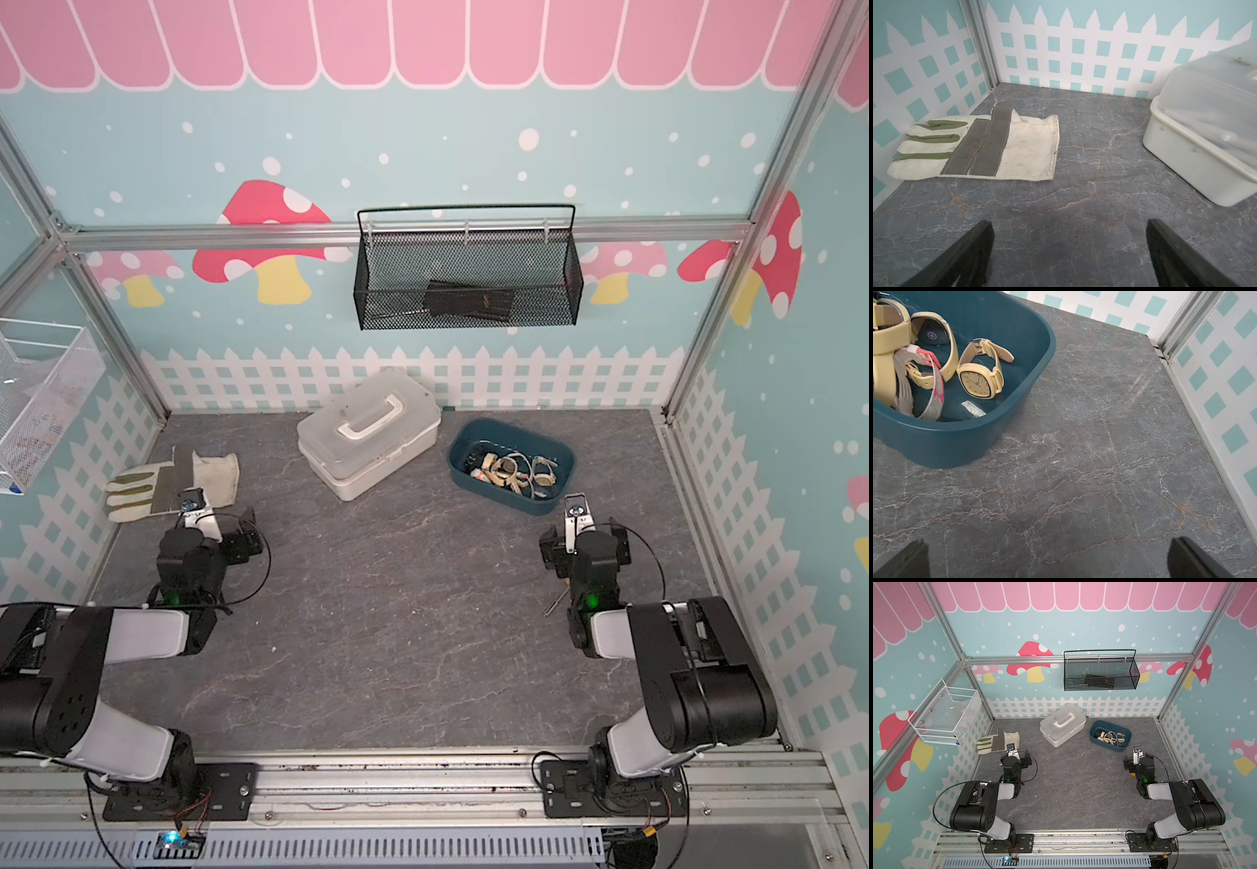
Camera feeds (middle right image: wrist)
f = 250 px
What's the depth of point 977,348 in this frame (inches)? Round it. Around 10 inches.
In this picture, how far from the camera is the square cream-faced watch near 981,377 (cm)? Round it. Around 21 centimetres.
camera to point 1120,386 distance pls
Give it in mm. Around 325 millimetres.
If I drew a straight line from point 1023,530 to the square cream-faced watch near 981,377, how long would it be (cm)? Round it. Around 12 centimetres.
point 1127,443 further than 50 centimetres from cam No.
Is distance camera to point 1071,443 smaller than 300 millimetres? Yes.
